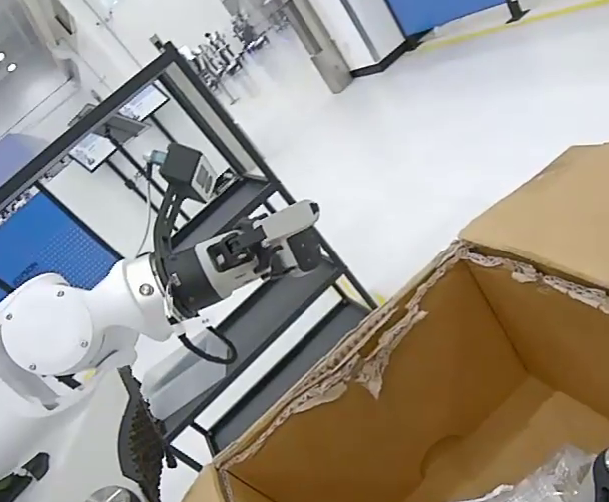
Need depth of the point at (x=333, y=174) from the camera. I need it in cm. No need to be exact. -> The point at (x=333, y=174) sits about 340 centimetres away.
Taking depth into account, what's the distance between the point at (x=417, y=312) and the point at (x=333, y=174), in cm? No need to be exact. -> 312 centimetres
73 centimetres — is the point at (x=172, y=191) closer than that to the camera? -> yep
